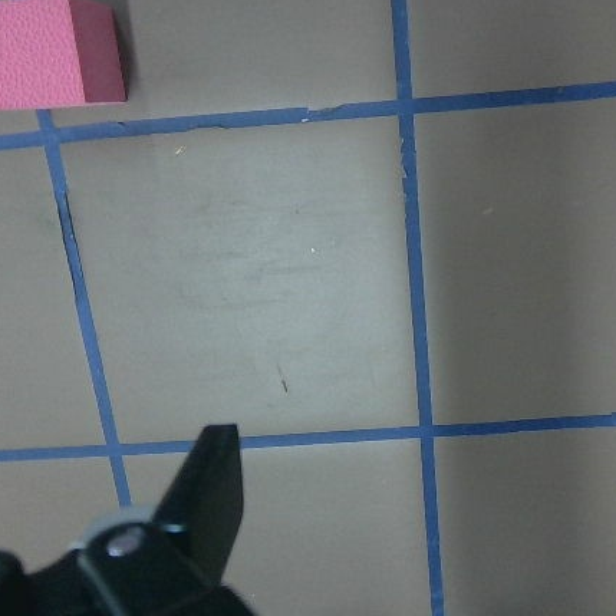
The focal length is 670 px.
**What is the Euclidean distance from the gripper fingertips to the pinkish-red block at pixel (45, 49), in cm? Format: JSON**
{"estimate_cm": 33.4}

